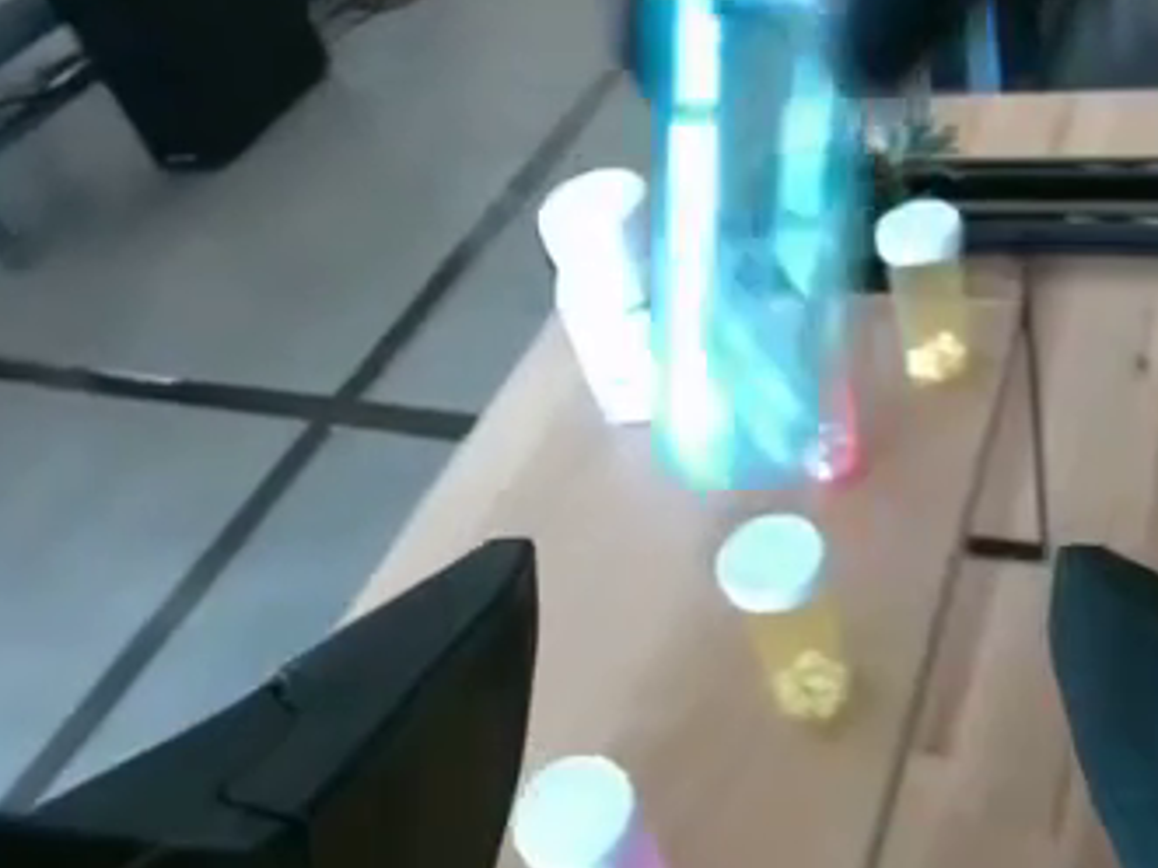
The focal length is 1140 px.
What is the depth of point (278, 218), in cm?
298.0
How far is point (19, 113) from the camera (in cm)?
330.3
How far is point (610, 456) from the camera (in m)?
0.41
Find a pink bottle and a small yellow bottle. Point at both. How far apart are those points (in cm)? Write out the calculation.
Pink bottle: pixel (585, 845), depth: about 23.7 cm
Small yellow bottle: pixel (771, 551), depth: about 28.3 cm
Difference in the image plane: about 6.9 cm
Depth difference = 28.3 - 23.7 = 4.6 cm
Straight-line distance = sqrt(difference in the image plane^2 + depth difference^2) = sqrt(6.9^2 + 4.6^2) = 8.3 cm
